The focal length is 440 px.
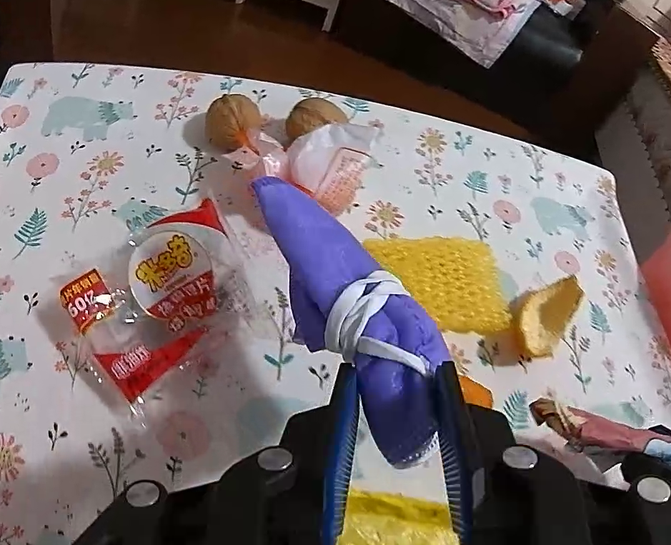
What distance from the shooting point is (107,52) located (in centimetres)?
109.1

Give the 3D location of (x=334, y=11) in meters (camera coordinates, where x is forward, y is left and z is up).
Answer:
(1.293, 0.029, 0.871)

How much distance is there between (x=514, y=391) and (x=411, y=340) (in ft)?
0.413

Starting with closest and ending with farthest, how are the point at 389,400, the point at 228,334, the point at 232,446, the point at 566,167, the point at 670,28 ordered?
the point at 389,400, the point at 232,446, the point at 228,334, the point at 566,167, the point at 670,28

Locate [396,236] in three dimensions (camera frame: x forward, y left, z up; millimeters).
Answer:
(257, -35, 21)

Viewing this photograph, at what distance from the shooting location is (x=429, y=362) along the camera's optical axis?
124mm

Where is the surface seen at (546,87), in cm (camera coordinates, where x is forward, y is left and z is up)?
(116.4, -63.6, 57.9)

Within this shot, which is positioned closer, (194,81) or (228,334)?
(228,334)

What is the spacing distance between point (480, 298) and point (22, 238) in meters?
0.255

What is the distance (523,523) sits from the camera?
0.060 meters

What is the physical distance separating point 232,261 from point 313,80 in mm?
1141

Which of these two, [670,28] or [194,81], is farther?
[670,28]

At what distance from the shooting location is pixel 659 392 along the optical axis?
0.235 m

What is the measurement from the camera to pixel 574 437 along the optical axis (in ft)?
0.544

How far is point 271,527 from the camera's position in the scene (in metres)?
0.065

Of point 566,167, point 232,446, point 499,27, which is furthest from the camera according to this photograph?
point 499,27

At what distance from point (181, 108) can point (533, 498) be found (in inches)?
11.26

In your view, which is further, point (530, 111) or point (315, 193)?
point (530, 111)

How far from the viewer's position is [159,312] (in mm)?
176

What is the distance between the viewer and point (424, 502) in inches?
6.16

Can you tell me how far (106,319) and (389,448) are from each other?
0.122m

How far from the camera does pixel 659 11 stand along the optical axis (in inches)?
47.14

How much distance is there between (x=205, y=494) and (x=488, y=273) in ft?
0.677
